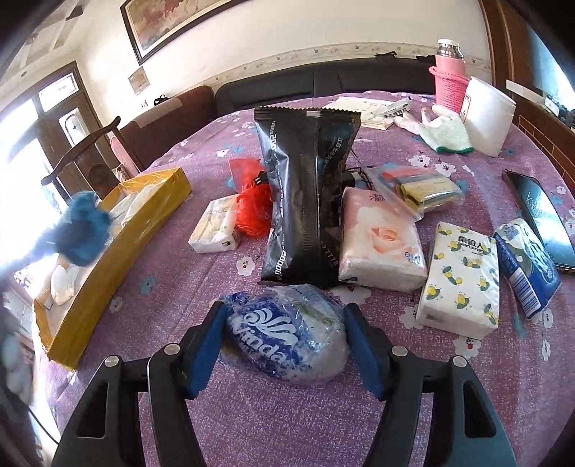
please estimate depth for the blue tissue pack at pixel (x=284, y=332)
In centimetres, please. No need to be exact. Leave out the unit.
Answer:
10
Need depth of point (x=214, y=122) from the camera. In centimetres, please. No need to be exact. Leave out the unit.
Answer:
63
Is point (x=145, y=408) less than 8 centimetres away from where the picture was taken?
Answer:
no
Q: distance between point (x=251, y=411) and the blue tissue pack at pixel (x=284, y=332)? In centimetres, please. No need to be exact. Leave out the unit.
Answer:
6
What is the depth value of point (x=251, y=411)? In centimetres, please. No need to be exact. Leave out the unit.
Answer:
10
Which of point (x=176, y=333) and point (x=300, y=373) is at the front, depth-wise?
Answer:
point (x=300, y=373)
